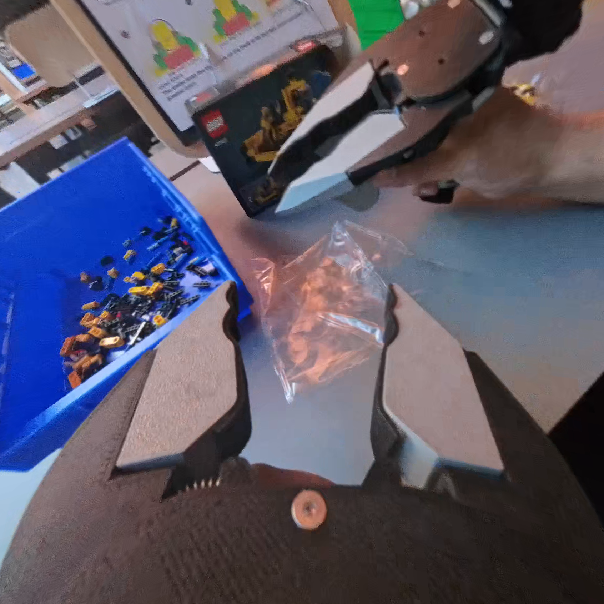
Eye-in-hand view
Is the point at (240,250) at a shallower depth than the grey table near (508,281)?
no

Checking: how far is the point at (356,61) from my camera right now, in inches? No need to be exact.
8 in

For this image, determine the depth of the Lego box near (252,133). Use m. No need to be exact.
0.30 m

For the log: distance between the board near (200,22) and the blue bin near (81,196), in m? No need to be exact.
0.26 m

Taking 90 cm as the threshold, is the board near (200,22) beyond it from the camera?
no

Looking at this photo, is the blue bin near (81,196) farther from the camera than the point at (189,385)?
yes

